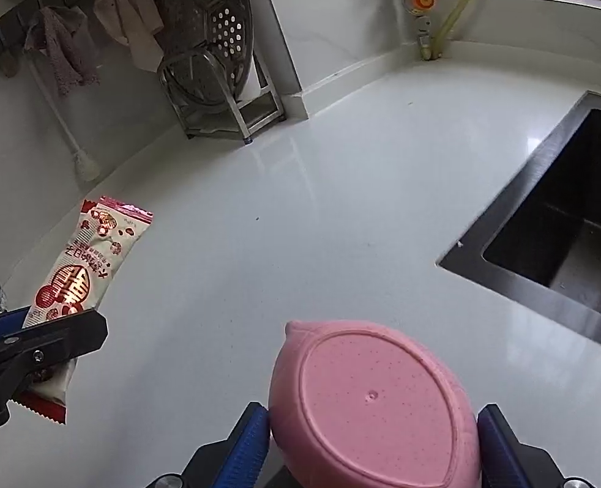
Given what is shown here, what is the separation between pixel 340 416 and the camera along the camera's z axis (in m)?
0.095

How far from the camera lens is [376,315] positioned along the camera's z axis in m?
0.243

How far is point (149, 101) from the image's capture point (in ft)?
2.101

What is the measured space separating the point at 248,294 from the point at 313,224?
88 mm

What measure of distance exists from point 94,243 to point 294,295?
0.514 feet

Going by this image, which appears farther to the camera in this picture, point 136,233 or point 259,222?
point 259,222

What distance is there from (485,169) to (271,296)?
231 mm

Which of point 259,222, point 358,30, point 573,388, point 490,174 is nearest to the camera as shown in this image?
point 573,388

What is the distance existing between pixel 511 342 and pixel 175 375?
241 mm

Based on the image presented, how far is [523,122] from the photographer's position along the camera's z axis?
37.9 centimetres

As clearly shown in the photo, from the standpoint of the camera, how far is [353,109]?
53.1 cm

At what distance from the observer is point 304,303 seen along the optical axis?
27.5 centimetres

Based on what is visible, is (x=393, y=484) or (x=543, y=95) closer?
(x=393, y=484)

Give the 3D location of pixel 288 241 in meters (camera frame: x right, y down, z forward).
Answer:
(-0.011, -0.002, 0.336)

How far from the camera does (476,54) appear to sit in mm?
580

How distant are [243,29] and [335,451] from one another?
0.480 m

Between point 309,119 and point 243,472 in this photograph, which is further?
point 309,119

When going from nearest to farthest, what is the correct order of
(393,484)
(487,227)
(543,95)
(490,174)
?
(393,484), (487,227), (490,174), (543,95)

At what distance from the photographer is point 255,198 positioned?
41.7 centimetres

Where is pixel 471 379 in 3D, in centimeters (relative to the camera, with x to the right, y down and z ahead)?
(9.6, 7.5, 18.6)

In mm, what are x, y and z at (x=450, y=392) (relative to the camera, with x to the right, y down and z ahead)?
(43, 42, 96)

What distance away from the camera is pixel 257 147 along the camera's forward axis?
1.745 feet

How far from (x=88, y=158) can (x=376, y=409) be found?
2.210 feet
